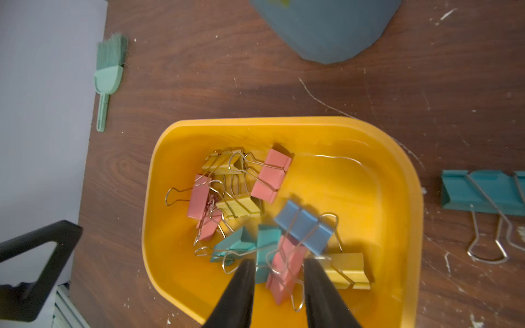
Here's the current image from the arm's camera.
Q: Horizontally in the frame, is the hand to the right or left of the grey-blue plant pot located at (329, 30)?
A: left
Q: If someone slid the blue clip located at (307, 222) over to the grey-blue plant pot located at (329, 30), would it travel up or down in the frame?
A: up
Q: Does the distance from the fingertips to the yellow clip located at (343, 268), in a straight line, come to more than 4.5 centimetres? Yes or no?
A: yes
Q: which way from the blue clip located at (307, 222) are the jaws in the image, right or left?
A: left
